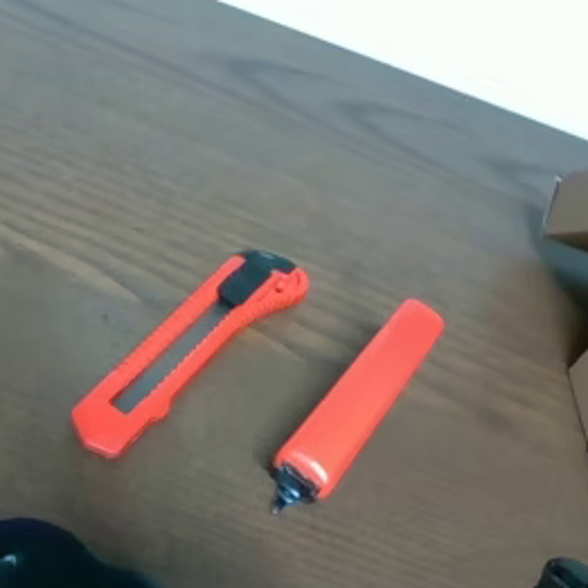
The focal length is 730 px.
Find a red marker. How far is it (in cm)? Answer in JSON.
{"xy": [323, 447], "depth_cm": 25.6}
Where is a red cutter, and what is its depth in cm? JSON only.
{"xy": [257, 282], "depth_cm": 32.6}
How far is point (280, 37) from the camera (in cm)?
54.9
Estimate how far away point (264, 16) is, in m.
0.57
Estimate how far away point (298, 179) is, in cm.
42.2
